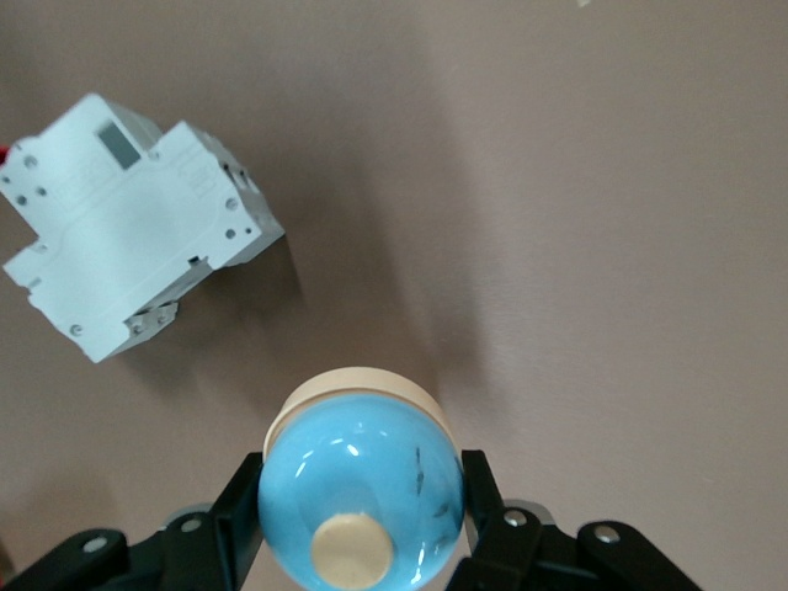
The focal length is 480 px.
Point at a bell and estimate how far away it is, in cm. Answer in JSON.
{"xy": [358, 489], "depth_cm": 11.6}
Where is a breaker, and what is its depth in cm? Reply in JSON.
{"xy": [128, 221], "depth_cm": 15.1}
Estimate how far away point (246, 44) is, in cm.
17.6
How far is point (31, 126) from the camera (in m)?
0.179
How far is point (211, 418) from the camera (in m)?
0.195
